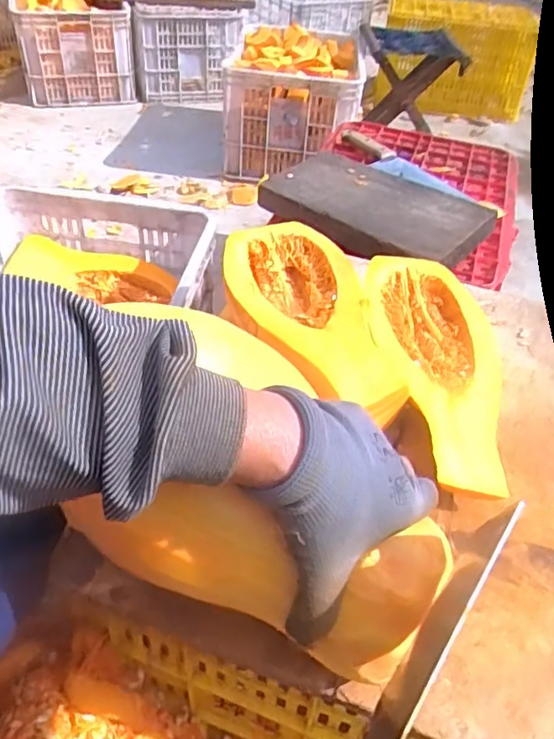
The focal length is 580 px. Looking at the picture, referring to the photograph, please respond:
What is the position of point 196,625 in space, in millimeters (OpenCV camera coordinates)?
(-53, 170, 387)

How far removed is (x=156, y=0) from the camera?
207.0 cm

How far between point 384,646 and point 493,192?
915 millimetres

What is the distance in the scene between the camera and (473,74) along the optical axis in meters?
2.475

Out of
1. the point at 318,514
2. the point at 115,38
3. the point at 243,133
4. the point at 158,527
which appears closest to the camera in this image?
the point at 318,514

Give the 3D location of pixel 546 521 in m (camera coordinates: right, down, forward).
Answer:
(0.222, 0.126, 0.481)

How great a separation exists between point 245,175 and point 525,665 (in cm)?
158.1

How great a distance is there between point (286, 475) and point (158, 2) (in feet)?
7.558

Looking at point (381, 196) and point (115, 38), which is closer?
point (381, 196)

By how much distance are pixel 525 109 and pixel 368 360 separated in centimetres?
252.5

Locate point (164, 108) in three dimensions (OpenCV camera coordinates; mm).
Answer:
(-414, -956, 2135)

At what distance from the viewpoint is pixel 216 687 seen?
463 millimetres

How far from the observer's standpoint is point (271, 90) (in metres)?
1.559

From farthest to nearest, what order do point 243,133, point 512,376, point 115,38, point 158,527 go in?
point 115,38 > point 243,133 > point 512,376 > point 158,527

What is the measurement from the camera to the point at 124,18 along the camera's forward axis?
2058 mm

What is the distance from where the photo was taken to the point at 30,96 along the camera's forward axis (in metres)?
2.082

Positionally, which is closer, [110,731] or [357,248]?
[110,731]

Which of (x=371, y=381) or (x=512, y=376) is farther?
(x=512, y=376)

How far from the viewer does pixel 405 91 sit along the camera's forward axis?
1.969m

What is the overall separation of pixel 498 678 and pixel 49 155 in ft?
5.926

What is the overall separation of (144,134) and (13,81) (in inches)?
26.72

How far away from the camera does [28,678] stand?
17.58 inches

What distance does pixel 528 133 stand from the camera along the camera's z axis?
2278 millimetres
